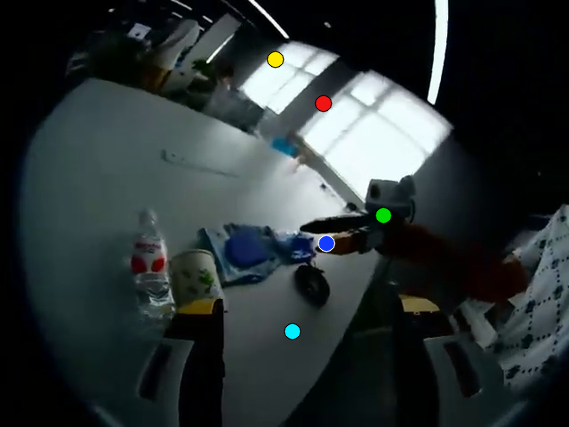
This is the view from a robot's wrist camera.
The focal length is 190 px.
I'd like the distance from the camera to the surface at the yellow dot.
About 119.9 inches.
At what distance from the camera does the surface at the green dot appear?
Looks like 11.2 inches.
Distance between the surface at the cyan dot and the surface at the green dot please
It's about 10.2 inches.
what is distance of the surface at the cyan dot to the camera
I'd say 11.8 inches.
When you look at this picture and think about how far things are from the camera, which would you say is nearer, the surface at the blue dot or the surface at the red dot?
The closer one is the surface at the blue dot.
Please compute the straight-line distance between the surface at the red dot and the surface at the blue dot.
Best guess: 120.9 inches.
